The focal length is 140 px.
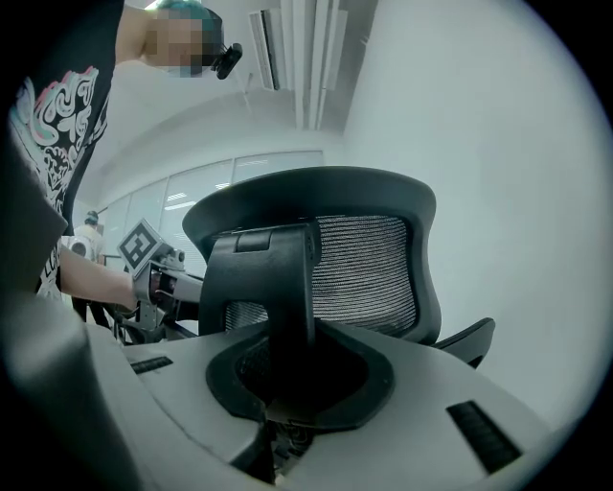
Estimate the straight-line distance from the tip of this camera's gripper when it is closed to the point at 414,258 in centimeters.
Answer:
12.7

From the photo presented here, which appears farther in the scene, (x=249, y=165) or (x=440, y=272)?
(x=249, y=165)

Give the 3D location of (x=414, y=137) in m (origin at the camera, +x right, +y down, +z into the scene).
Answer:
(0.513, -0.511, 0.504)

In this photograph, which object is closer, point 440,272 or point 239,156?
point 440,272

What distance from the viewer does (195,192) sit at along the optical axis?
1478 mm

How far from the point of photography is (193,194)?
147.6 cm

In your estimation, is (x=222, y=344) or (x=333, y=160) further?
(x=333, y=160)

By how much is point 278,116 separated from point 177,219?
188.8 centimetres

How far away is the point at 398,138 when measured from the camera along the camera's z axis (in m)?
0.614

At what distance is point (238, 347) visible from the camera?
0.198 feet

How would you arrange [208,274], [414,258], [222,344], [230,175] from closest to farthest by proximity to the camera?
[222,344]
[208,274]
[414,258]
[230,175]

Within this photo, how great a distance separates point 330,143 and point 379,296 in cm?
192.2

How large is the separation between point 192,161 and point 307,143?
62.58 inches

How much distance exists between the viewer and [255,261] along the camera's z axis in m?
0.092

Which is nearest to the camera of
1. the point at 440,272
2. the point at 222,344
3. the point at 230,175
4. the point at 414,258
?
the point at 222,344

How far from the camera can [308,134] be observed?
1555 mm

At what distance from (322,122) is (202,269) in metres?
2.323

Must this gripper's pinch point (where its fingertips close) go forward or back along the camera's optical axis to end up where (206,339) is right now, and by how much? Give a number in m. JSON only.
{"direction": "back", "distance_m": 0.046}

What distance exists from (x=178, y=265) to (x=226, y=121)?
2.475 meters

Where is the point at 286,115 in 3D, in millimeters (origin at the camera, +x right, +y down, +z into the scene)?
(-274, -1751, 1576)

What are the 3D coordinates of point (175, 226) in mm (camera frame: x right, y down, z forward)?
(-1647, -220, 1442)

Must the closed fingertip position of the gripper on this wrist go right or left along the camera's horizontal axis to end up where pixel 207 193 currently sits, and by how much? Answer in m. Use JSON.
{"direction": "left", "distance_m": 1.178}

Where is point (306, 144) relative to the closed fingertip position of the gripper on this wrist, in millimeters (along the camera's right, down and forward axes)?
(6, -1255, 1433)

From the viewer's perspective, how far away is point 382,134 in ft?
2.496

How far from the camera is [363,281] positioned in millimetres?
128

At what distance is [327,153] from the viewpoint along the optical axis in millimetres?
1526

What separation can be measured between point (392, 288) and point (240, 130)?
232.8cm
